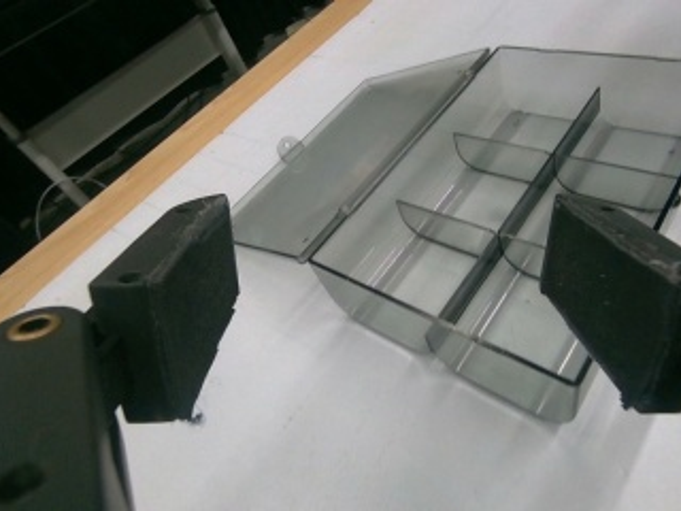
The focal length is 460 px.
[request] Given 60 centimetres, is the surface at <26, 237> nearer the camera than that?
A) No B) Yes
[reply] A
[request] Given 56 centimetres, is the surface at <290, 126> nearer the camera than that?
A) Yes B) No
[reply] A
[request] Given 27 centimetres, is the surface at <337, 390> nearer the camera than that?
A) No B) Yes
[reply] B
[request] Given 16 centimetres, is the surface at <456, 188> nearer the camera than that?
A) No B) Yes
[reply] A
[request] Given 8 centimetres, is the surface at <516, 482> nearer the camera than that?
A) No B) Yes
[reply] A
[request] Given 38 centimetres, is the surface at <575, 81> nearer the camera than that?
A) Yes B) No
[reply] A
